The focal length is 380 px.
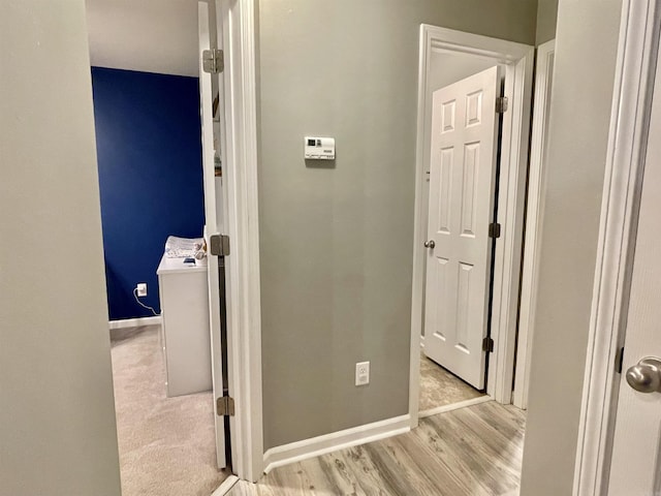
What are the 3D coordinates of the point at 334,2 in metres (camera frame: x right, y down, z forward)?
(0.02, -1.08, 1.68)

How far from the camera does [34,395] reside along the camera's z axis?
53cm

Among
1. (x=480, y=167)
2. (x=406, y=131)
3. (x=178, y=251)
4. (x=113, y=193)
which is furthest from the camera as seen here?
(x=113, y=193)

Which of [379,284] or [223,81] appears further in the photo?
[379,284]

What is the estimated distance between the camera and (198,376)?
8.36 feet

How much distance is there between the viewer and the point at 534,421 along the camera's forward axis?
109 centimetres

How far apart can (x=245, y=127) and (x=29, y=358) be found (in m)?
1.20

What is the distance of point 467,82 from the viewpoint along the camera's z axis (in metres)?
2.47

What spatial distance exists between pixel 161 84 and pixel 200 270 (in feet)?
7.20

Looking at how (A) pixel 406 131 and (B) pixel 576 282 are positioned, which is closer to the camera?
(B) pixel 576 282

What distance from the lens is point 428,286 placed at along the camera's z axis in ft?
9.85

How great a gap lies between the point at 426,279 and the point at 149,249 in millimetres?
2666

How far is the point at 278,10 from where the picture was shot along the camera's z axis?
159 cm

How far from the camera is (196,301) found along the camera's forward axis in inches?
97.2

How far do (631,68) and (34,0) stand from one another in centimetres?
107

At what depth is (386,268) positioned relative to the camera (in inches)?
76.4

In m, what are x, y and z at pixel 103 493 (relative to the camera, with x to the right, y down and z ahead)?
(-0.47, 0.51, 0.78)

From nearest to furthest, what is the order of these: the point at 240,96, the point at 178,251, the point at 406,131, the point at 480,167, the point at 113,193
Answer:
the point at 240,96
the point at 406,131
the point at 480,167
the point at 178,251
the point at 113,193

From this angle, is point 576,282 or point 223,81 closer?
point 576,282

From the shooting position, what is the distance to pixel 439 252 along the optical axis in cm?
285

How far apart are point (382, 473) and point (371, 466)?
68 millimetres

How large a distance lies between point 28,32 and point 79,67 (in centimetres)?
20

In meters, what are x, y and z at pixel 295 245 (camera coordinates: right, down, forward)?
(-0.16, -0.01, 1.75)
